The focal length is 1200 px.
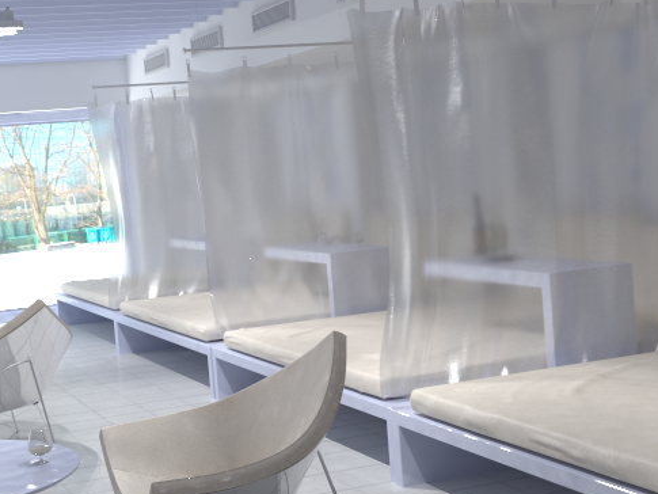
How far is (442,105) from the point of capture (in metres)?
4.82

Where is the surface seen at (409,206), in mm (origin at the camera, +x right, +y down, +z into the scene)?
(308, -156, 4737)

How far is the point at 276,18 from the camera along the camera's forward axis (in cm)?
804

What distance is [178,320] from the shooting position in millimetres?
7354

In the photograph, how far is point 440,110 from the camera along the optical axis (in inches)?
190

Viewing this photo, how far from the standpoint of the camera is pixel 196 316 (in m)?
7.40

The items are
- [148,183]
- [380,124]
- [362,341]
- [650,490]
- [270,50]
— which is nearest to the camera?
[650,490]

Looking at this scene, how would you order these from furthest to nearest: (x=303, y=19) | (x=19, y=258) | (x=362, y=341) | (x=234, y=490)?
1. (x=19, y=258)
2. (x=303, y=19)
3. (x=362, y=341)
4. (x=234, y=490)

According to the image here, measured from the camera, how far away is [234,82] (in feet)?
22.2

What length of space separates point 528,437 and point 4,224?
996 centimetres

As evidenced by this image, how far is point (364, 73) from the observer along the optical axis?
470 centimetres

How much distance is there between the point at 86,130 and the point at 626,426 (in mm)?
10282

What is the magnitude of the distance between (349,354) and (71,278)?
8247mm

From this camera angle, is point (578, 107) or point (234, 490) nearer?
point (234, 490)

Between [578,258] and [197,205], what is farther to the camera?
[197,205]

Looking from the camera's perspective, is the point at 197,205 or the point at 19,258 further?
the point at 19,258

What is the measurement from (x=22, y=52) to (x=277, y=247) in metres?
4.65

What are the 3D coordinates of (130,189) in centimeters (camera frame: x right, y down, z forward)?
(-147, -43, 882)

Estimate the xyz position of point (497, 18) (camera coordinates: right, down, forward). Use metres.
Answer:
(0.67, -0.92, 4.93)

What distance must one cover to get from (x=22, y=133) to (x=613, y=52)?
905cm

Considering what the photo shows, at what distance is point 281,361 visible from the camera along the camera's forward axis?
19.2 ft

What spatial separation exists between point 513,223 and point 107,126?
4.48 m

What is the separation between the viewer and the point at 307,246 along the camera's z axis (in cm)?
703
